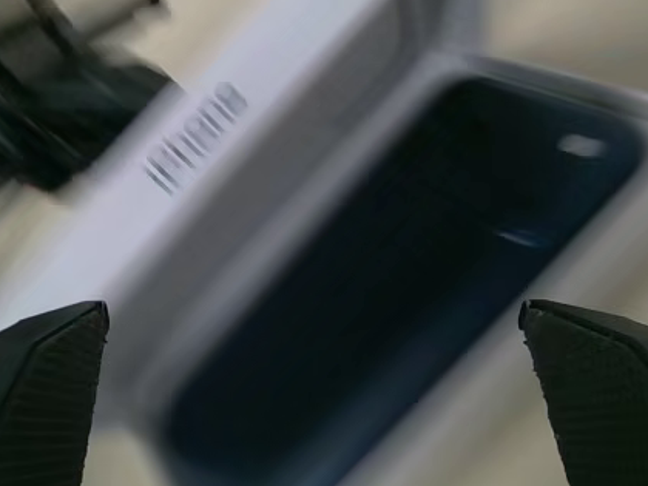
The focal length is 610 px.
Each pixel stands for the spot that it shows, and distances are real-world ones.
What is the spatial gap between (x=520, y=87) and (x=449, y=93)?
25 millimetres

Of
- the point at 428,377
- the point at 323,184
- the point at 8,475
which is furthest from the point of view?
the point at 323,184

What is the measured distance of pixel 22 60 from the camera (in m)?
0.18

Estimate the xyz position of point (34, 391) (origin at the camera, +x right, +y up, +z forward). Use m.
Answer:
(-0.033, -0.017, 0.067)

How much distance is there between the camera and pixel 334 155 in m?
0.23

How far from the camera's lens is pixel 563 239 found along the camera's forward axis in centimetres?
16.7

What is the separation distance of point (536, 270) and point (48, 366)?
13.0cm

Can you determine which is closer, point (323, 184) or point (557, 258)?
point (557, 258)

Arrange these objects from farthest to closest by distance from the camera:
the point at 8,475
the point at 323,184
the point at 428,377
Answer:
1. the point at 323,184
2. the point at 428,377
3. the point at 8,475

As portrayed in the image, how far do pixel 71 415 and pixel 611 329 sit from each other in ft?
0.24

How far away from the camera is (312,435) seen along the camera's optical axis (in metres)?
0.17

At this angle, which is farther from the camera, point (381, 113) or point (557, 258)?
point (381, 113)

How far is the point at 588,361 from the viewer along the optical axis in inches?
3.37

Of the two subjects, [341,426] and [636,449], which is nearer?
[636,449]

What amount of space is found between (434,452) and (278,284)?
0.09 metres

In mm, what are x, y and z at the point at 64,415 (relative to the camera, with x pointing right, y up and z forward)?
(-34, -22, 75)

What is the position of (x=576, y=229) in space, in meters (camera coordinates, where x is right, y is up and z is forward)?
(0.066, 0.003, 0.167)

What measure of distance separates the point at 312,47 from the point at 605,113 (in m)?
0.09

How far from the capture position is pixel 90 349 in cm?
8.8

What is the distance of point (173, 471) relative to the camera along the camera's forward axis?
0.20 meters

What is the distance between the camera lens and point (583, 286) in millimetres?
158

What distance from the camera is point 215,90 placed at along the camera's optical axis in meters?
0.15

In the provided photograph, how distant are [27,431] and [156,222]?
0.09m
